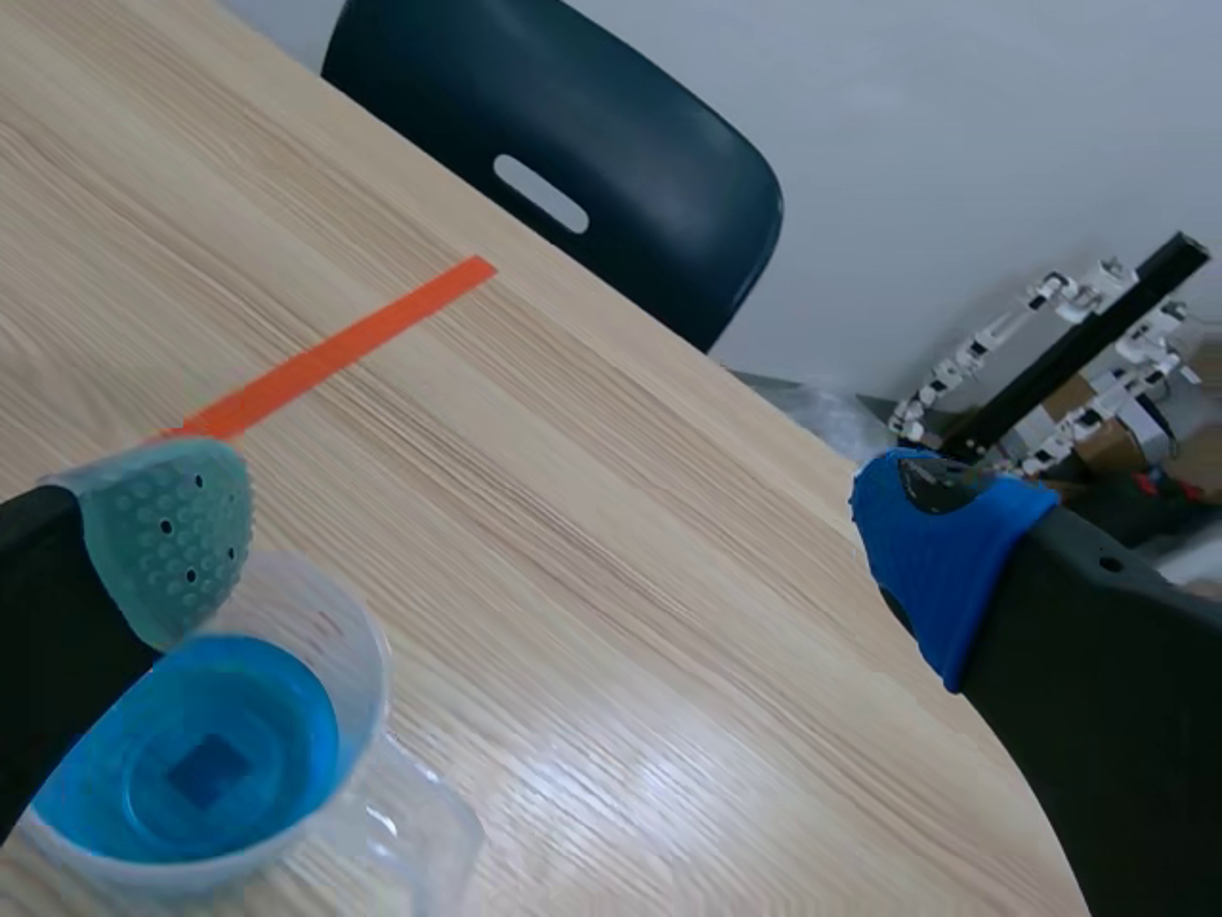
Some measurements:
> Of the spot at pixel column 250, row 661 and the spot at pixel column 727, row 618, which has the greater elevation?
spot at pixel column 250, row 661
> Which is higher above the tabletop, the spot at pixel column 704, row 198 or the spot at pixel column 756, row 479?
spot at pixel column 704, row 198
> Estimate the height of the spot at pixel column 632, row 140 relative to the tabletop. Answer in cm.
3.6
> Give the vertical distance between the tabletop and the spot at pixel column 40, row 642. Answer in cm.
20.4
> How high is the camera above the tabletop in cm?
29.8
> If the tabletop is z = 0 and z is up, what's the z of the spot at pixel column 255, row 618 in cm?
5.1
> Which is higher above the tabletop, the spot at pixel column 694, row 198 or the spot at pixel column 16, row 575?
spot at pixel column 16, row 575
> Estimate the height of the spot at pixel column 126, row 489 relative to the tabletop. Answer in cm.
21.0
